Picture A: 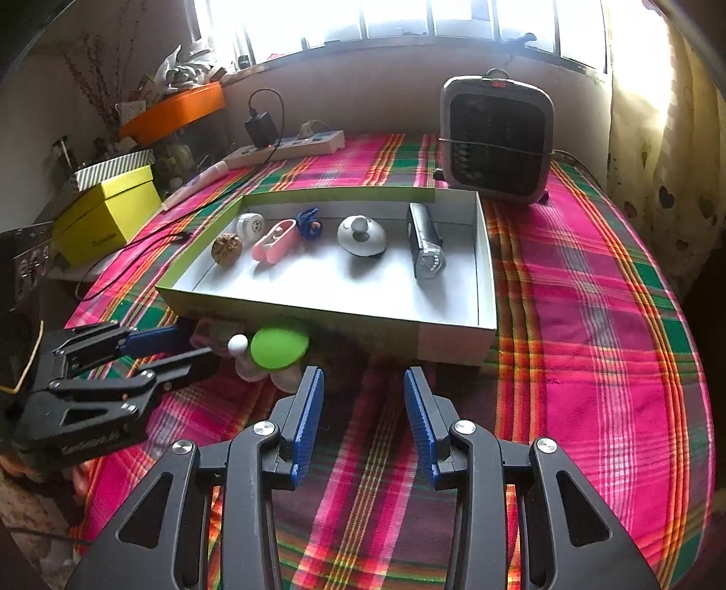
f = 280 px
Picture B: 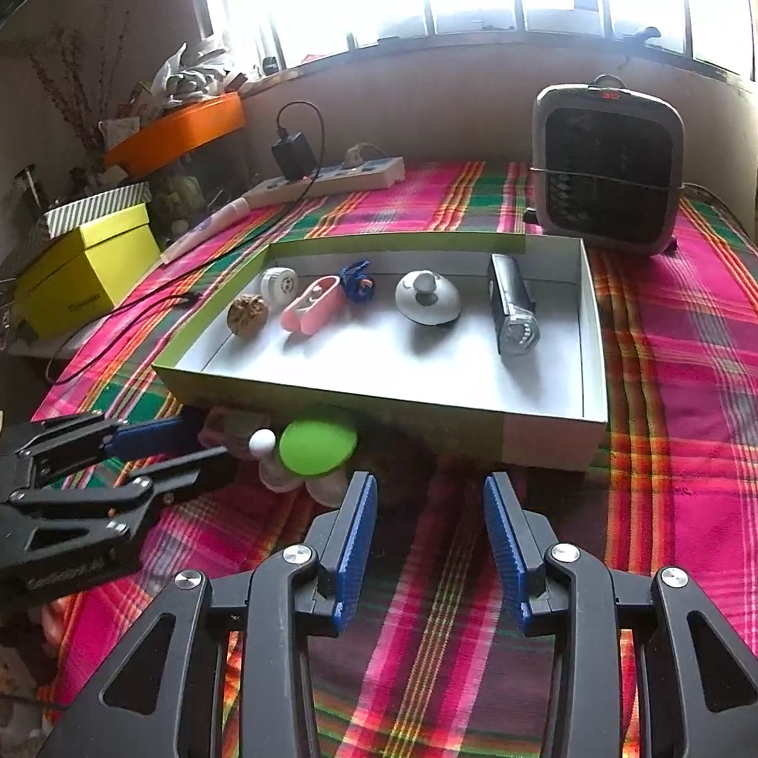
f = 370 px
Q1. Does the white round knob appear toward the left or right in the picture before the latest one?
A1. Left

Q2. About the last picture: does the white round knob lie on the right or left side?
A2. Left

